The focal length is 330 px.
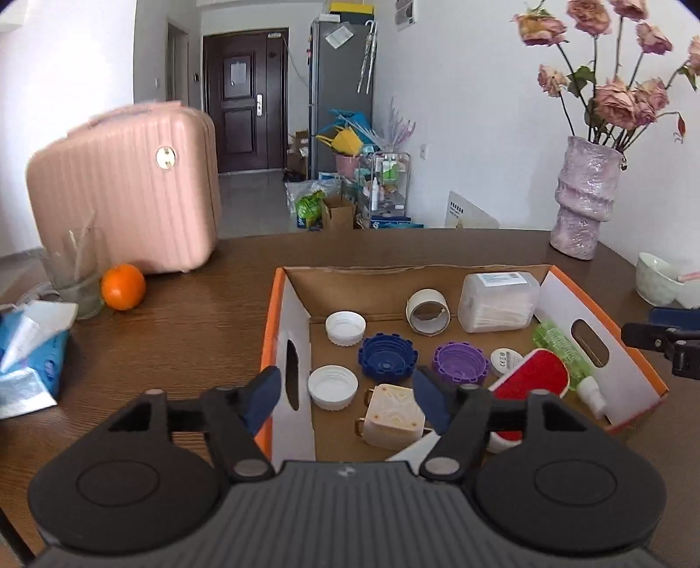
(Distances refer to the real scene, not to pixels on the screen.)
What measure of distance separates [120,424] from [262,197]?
3.444 m

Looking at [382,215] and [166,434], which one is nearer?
[166,434]

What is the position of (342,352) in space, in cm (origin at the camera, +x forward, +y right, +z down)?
(30.8, -0.5, 5.7)

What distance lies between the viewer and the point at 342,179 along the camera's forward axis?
2508 mm

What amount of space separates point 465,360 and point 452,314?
0.083m

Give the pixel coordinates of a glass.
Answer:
(77, 279)

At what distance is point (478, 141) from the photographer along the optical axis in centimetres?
118.4

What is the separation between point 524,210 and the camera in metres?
0.979

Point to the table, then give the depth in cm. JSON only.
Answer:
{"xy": [175, 323], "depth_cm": 33.6}

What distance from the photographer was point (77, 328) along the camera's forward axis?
0.311 m

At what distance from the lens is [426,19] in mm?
1321

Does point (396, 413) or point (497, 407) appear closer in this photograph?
point (497, 407)

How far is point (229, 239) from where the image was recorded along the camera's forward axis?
523mm

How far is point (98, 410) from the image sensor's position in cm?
22.2

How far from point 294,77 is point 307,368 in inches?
175.26

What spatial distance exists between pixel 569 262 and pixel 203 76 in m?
4.589

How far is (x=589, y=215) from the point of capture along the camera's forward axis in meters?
0.475

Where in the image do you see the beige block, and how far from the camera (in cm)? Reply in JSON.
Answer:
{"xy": [395, 416], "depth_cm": 21.2}

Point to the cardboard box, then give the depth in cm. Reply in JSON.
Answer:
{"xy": [600, 349], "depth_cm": 25.7}

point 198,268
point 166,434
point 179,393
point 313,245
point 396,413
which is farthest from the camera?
point 313,245

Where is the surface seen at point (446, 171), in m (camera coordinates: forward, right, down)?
(1.493, 0.489, -0.596)
